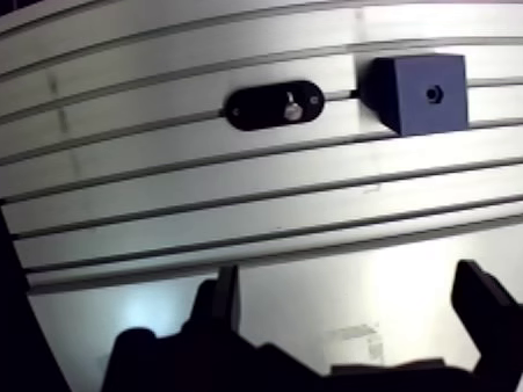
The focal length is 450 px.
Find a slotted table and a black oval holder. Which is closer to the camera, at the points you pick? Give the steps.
Slotted table: at (244, 197), depth ≈ 50.8 cm
Black oval holder: at (249, 108), depth ≈ 45.0 cm
Comparison: 45.0 < 50.8
Answer: black oval holder
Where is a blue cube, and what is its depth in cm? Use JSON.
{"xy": [408, 109], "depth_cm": 39.9}
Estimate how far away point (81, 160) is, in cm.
47.9
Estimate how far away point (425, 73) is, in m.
0.39
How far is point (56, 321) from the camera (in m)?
0.54
